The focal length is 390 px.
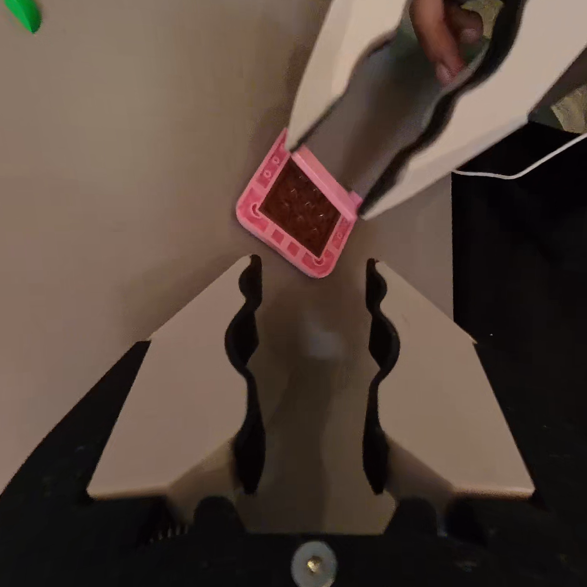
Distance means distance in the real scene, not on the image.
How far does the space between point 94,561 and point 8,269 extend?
0.094 meters

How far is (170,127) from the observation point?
15.0 cm

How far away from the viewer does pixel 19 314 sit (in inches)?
4.67

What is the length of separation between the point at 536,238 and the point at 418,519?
0.692ft

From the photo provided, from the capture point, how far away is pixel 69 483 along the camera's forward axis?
0.066m

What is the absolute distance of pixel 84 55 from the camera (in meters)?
0.138

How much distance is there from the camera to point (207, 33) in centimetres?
16.4

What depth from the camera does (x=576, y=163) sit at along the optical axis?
0.704 feet

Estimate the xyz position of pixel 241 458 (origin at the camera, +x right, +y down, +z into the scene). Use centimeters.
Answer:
(-0.9, 3.0, 7.1)

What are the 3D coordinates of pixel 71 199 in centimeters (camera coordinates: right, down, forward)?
(-7.0, -3.0, 13.0)

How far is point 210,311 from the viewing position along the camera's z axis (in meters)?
0.106

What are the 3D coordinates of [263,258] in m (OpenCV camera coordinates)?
(-0.012, -0.014, 0.161)

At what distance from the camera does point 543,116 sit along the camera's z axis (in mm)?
399

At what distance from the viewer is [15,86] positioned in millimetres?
127
